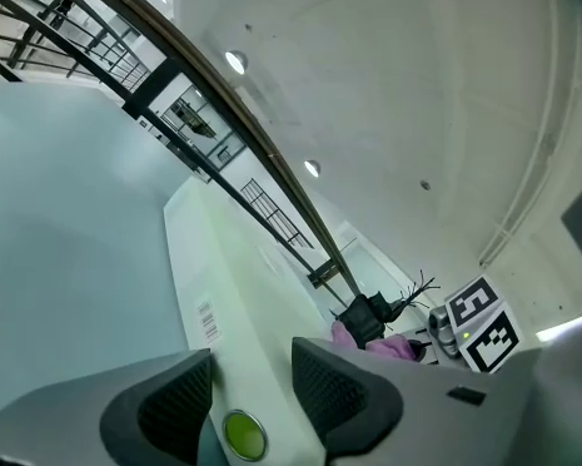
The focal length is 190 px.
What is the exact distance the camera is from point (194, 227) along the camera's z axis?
5.77 inches

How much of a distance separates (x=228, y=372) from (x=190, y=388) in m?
0.039

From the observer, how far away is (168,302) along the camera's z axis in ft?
0.403

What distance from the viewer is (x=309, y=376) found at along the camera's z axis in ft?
0.286

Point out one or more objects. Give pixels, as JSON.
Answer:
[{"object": "round green snap", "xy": [242, 436]}]

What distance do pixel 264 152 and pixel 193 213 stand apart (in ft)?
1.996

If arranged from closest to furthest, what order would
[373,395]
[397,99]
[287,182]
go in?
1. [373,395]
2. [287,182]
3. [397,99]

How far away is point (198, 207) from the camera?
6.18 inches

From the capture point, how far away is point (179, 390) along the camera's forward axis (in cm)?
5.7

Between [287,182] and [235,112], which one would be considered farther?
[287,182]

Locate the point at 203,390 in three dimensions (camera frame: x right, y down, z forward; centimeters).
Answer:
(-4.5, 8.6, 7.6)

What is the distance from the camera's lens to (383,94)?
98.39 inches

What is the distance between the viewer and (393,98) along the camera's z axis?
2422 mm

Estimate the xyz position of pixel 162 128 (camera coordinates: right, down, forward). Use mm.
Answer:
(-406, -357, 492)

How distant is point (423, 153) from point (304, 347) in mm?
3552

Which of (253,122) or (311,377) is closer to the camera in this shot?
(311,377)

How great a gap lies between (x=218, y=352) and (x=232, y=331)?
18 millimetres

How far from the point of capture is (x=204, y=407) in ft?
0.238
